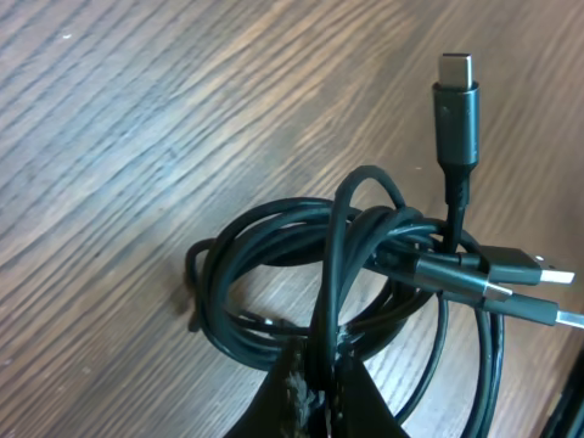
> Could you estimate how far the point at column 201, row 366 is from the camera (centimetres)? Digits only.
22.2
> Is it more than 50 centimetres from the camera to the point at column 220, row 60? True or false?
false
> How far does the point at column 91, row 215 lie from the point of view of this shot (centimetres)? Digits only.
20.9
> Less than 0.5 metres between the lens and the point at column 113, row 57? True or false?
true
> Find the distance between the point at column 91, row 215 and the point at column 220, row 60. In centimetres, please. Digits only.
11.1
